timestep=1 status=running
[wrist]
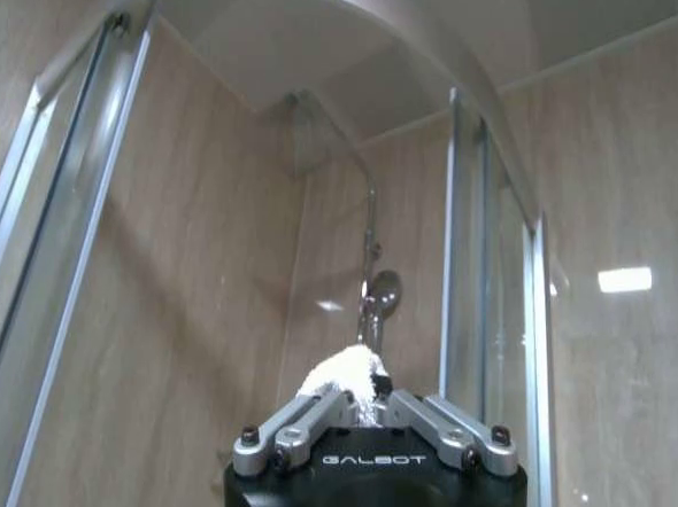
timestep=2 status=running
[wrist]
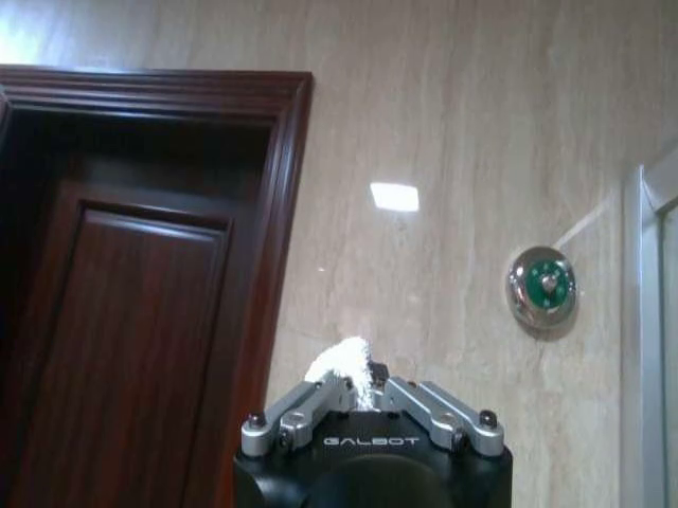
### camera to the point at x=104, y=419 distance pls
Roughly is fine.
743mm

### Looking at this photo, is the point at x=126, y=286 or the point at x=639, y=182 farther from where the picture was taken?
the point at x=126, y=286

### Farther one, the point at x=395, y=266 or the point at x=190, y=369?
the point at x=190, y=369

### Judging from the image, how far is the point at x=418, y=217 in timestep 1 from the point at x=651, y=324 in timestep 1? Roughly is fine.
602mm

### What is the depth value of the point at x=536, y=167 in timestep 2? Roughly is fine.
532mm

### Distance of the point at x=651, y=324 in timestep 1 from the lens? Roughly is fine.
743mm

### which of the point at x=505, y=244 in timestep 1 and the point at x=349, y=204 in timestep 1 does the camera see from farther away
the point at x=349, y=204 in timestep 1

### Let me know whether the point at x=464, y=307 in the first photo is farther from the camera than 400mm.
yes

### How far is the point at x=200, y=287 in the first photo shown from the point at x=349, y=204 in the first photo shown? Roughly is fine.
537mm

